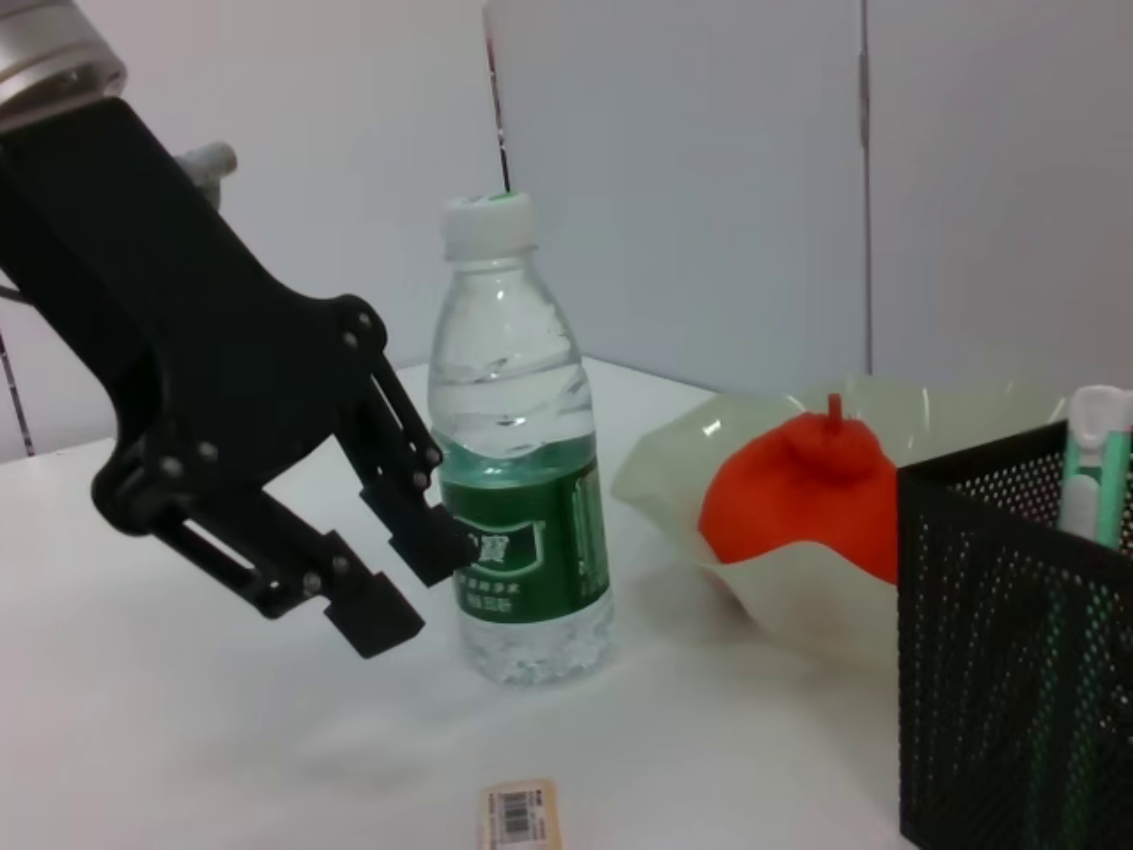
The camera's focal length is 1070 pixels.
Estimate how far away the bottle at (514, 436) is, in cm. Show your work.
True size ≈ 18.0 cm
Edge pixels: (482, 197), (549, 683)
Apparent size = √((549 − 482)² + (683 − 197)²) = 491 px
Depth = focal length × true size ÷ apparent size = 1070 × 18.0 ÷ 491 = 39.2 cm
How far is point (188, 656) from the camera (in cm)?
45.7
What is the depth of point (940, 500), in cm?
25.6
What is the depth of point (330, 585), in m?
0.294
